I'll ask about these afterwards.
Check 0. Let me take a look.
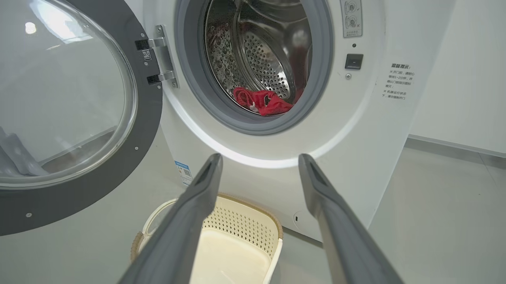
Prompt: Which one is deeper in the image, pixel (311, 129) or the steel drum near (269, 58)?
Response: the steel drum near (269, 58)

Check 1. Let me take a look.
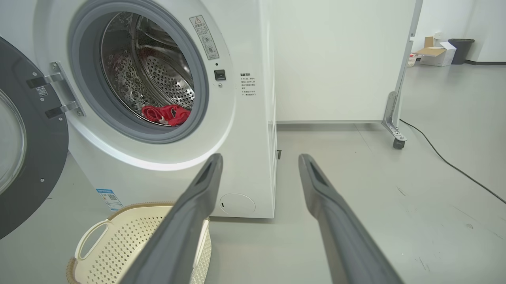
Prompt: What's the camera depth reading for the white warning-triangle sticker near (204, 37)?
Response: approx. 346 millimetres

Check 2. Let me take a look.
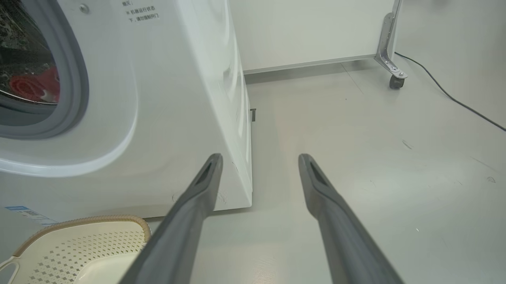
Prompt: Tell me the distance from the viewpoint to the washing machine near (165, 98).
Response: approx. 220 millimetres

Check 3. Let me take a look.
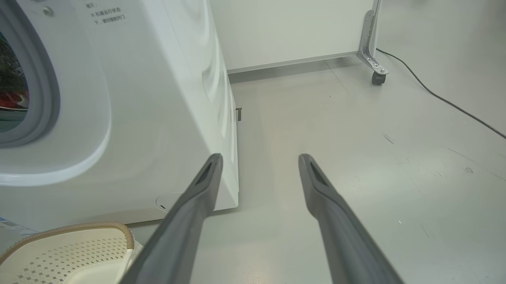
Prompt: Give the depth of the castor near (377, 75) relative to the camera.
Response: approx. 701 millimetres

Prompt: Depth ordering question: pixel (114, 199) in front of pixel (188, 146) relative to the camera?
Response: no

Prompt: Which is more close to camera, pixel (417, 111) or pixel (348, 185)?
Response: pixel (348, 185)

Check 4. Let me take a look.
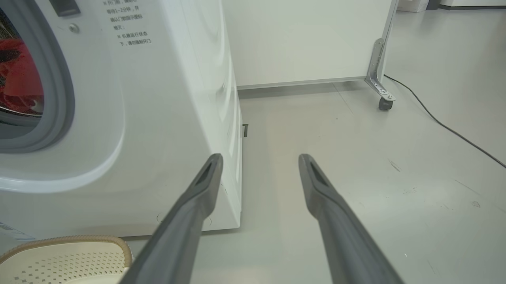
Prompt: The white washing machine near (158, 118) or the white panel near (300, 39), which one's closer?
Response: the white washing machine

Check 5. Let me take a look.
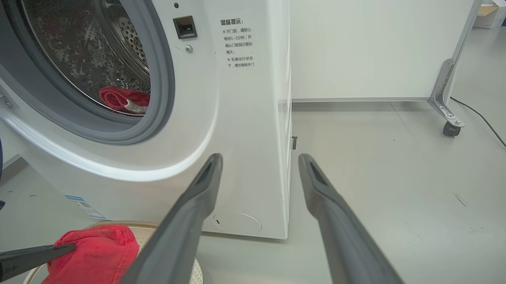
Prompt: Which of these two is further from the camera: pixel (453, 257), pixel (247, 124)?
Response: pixel (453, 257)

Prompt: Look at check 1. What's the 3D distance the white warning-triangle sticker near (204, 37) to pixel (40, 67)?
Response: approx. 380 millimetres

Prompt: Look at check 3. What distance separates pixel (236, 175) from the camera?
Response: approx. 460 millimetres

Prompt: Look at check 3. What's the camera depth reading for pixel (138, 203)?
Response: approx. 361 millimetres

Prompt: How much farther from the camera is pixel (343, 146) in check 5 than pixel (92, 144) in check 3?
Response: 399 millimetres

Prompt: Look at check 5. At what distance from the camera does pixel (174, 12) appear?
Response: approx. 188 millimetres

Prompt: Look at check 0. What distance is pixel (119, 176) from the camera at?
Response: approx. 384 millimetres

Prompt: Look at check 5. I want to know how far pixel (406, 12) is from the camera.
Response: approx. 574 millimetres

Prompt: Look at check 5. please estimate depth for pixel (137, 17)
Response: approx. 191 millimetres

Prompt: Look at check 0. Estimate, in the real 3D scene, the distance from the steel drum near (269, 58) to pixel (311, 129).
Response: approx. 414 millimetres

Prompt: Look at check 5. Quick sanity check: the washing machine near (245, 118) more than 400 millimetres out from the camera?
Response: no

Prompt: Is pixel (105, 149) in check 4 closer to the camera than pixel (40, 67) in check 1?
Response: yes

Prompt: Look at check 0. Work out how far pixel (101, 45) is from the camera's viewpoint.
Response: approx. 321 millimetres

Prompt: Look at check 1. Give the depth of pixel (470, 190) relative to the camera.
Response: approx. 610 millimetres

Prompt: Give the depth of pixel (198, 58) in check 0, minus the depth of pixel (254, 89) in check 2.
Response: -394 millimetres

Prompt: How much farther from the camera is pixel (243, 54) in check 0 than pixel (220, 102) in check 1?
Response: 277 millimetres

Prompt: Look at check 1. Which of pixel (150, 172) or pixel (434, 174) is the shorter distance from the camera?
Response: pixel (150, 172)

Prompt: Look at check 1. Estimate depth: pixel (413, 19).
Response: approx. 724 millimetres

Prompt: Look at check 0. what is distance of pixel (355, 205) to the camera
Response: approx. 360 millimetres

